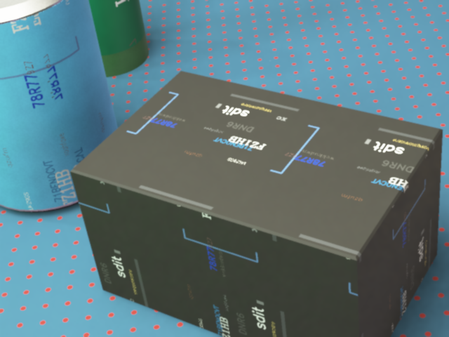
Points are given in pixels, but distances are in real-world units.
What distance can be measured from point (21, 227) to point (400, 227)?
0.194 m

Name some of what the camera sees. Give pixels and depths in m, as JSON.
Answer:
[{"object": "box", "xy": [263, 211], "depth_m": 0.309}]

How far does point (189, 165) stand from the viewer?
1.101ft

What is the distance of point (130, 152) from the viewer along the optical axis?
0.347 m

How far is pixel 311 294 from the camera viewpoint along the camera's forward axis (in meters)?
0.308

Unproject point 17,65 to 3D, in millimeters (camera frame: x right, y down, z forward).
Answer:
(-90, -44, 378)

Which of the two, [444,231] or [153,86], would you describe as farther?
[153,86]

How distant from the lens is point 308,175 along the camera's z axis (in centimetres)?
32.2

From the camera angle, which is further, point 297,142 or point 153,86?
point 153,86

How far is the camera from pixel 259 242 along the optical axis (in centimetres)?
30.6

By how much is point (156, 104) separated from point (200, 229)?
0.247 ft

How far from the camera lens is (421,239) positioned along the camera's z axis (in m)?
0.349

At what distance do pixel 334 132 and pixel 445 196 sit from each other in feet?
0.303

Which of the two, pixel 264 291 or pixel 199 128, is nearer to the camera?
pixel 264 291

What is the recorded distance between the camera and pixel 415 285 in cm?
35.8

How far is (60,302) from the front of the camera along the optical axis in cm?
38.0

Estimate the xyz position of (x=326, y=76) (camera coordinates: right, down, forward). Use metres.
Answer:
(0.059, -0.053, 0.501)

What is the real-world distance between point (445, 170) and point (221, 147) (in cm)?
13.4
